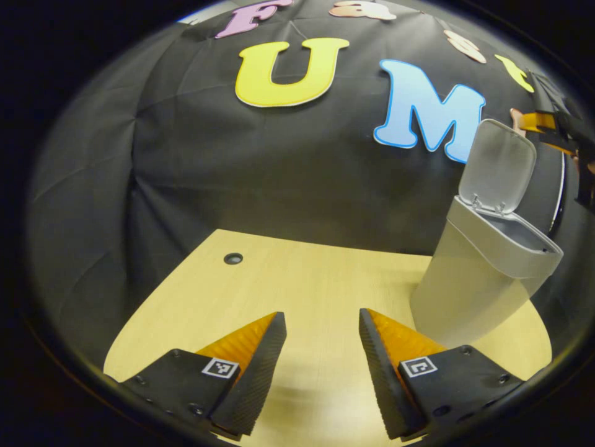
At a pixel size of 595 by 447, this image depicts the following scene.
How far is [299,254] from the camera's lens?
1.916 feet

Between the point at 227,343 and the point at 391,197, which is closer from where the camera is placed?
the point at 227,343

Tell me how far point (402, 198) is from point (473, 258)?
33.3 centimetres

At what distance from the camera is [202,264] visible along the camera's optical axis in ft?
1.65

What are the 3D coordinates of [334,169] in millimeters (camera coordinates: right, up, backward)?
(100, 168, -518)

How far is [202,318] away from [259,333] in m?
0.32

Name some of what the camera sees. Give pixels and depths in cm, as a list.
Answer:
- bin (483, 273): 17.4 cm
- worktop (297, 285): 46.2 cm

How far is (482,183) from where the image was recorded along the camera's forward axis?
249 mm

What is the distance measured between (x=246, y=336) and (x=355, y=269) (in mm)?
470

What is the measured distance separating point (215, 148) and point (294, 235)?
0.41 m

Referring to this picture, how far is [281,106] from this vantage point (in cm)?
46.5

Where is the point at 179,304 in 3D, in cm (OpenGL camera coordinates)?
(-27.7, -20.3, -36.0)

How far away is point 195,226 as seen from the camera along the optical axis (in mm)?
705

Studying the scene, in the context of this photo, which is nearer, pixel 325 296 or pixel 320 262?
pixel 325 296

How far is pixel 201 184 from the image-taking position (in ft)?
2.04

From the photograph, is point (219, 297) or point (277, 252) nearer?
point (219, 297)

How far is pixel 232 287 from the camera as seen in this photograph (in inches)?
17.23

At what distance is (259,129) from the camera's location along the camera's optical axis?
0.51m
